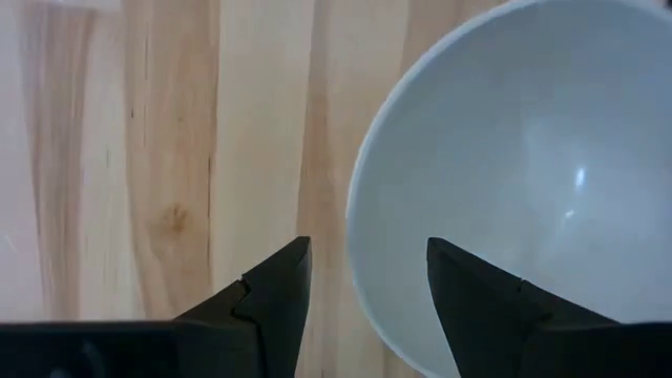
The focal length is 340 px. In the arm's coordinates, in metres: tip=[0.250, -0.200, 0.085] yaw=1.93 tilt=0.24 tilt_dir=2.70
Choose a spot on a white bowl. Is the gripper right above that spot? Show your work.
White bowl: at (515, 162)
Going straight down, the gripper lands at: (360, 238)
Error right in the image ~ 0.088 m
Error up in the image ~ 0.023 m
Image right, in the arm's axes = (cos(yaw), sin(yaw)) = (cos(1.93), sin(1.93)) = (-0.352, 0.936)
Image up, in the arm's axes = (-sin(yaw), cos(yaw)) = (-0.936, -0.352)
Move = error right * image right + error up * image up = 0.088 * (-0.352, 0.936) + 0.023 * (-0.936, -0.352) = (-0.053, 0.074) m
Target = tip + move = (0.250, -0.200) + (-0.053, 0.074) = (0.197, -0.126) m
Length of the move = sqrt((-0.053)**2 + 0.074**2) = 0.091 m
Lined up (within 0.02 m)? 0.091 >= 0.02, so no
